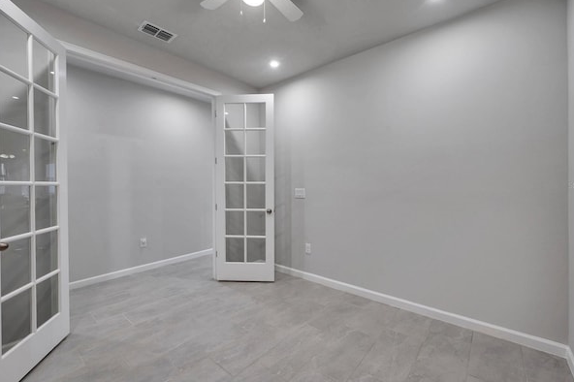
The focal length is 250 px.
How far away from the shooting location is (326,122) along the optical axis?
3115 millimetres

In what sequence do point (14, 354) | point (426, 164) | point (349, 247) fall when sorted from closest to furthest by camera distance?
point (14, 354)
point (426, 164)
point (349, 247)

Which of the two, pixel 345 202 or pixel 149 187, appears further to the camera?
pixel 149 187

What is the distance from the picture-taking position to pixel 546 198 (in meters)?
1.83

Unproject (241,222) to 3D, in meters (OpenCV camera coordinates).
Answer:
(-0.59, 0.41, 3.33)

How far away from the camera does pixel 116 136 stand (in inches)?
140

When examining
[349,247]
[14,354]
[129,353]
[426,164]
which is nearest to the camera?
[14,354]

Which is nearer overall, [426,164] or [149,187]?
[426,164]

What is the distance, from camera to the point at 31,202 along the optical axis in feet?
5.90

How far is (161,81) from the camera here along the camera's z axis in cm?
295

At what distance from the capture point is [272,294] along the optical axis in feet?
9.49

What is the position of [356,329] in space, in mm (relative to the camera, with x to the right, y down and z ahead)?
(604, 1195, 2195)

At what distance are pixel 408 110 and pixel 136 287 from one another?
372cm

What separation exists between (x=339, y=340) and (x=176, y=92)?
4.12 metres

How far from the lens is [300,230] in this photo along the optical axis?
3.43 metres

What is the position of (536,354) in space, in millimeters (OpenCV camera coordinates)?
(1830, 1194, 1827)

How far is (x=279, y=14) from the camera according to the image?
2.22m

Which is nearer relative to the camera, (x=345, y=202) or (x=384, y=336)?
(x=384, y=336)

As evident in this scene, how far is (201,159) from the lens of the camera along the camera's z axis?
14.8ft

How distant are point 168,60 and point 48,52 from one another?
3.70ft

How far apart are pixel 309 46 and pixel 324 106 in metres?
0.70

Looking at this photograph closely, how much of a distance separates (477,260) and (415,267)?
1.71 ft

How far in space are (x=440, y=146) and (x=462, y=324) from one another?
1.58 m
